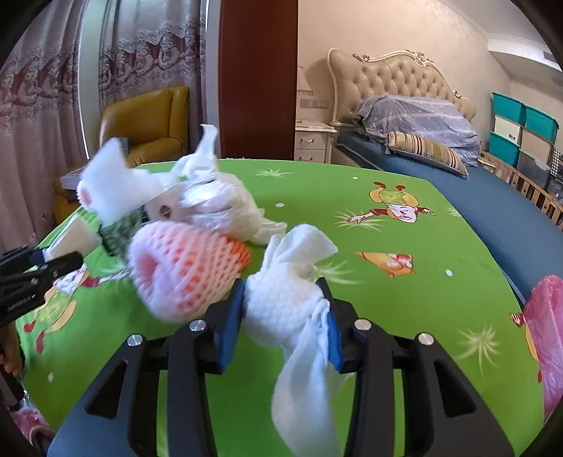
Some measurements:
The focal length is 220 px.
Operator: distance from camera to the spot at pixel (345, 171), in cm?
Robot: 44.3 centimetres
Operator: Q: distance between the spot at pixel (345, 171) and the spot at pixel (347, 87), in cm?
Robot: 161.2 centimetres
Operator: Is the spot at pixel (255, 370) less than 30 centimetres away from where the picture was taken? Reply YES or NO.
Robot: YES
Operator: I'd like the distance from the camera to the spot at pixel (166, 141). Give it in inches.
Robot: 46.3 inches
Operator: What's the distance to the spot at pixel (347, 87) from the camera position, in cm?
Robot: 151.9 centimetres
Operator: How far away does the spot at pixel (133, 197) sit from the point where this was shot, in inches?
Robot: 6.3 inches
